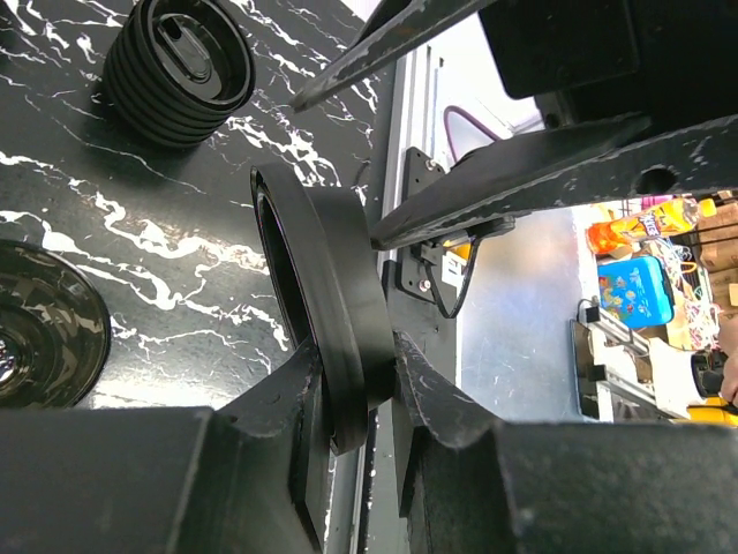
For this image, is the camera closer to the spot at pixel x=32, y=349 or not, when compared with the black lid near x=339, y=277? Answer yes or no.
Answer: No
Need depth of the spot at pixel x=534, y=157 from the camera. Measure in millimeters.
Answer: Somewhere near 131 mm.
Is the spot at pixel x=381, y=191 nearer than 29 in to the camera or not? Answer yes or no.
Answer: Yes
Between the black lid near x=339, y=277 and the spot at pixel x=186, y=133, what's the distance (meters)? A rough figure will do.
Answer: Approximately 0.29 m.
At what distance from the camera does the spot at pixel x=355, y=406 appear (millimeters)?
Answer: Maybe 106 mm.
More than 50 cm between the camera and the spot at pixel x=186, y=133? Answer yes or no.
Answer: No
